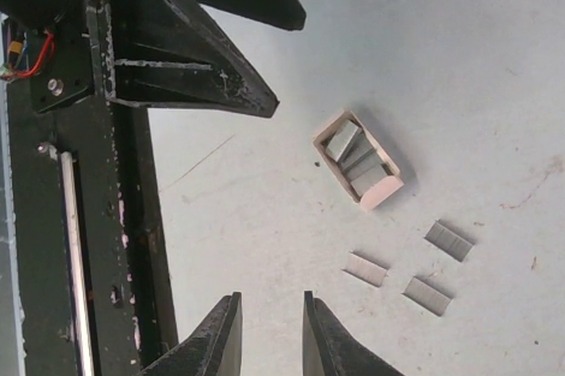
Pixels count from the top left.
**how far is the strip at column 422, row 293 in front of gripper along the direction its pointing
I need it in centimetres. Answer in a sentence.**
The gripper's remaining advance to be level with the strip at column 422, row 293 is 10cm.

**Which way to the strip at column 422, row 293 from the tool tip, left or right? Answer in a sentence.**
With respect to the fingers, the strip at column 422, row 293 is located on the right.

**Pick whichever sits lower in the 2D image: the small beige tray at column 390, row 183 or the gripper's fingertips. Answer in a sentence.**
The gripper's fingertips are lower in the 2D image.

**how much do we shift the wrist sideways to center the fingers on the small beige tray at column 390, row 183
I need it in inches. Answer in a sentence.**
To be in line with the small beige tray at column 390, row 183, the fingertips should slide 3in right.

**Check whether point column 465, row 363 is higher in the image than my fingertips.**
No.

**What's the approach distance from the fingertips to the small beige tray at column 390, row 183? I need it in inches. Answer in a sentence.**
Depth-wise, along the approach, the small beige tray at column 390, row 183 lies in front of the fingers by 6in.

